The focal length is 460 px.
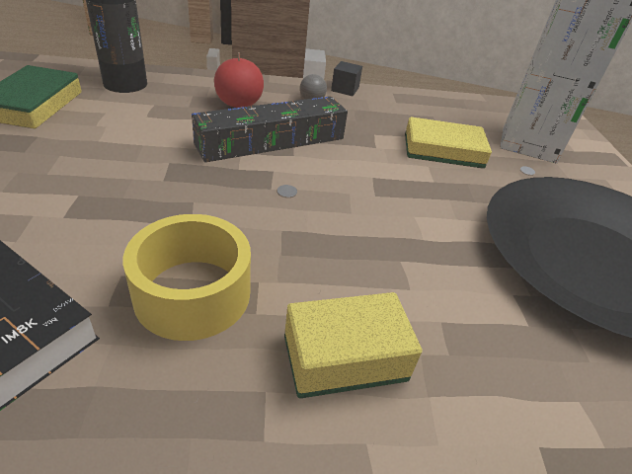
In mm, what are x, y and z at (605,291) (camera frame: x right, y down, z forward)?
(276, 52, 440)

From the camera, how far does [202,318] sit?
13.49 inches

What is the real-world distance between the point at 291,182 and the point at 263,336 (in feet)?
0.706

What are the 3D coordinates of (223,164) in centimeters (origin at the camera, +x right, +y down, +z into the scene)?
(-10.8, -8.5, 54.1)

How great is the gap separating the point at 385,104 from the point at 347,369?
0.498 m

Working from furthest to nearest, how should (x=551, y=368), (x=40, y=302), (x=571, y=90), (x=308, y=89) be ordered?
(x=308, y=89) → (x=571, y=90) → (x=551, y=368) → (x=40, y=302)

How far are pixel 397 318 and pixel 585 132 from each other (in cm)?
55.2

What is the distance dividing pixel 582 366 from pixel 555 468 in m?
0.099

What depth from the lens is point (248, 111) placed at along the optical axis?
558mm

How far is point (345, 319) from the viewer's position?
13.24 inches

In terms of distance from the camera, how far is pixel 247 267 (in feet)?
1.166

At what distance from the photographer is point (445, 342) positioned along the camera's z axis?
1.249ft

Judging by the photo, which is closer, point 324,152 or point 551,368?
point 551,368

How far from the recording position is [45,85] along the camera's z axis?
58.2 cm

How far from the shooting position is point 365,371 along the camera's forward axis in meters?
0.324

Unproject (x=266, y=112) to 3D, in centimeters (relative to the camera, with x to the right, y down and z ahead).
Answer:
(-6.0, -15.1, 56.1)

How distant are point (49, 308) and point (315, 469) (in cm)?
21.5

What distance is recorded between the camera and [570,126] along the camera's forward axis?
0.591m

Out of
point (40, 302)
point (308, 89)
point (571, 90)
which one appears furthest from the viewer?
point (308, 89)

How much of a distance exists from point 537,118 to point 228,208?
16.33 inches

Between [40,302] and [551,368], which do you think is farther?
[551,368]

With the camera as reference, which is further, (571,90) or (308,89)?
(308,89)

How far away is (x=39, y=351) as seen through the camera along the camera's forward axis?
1.012 feet
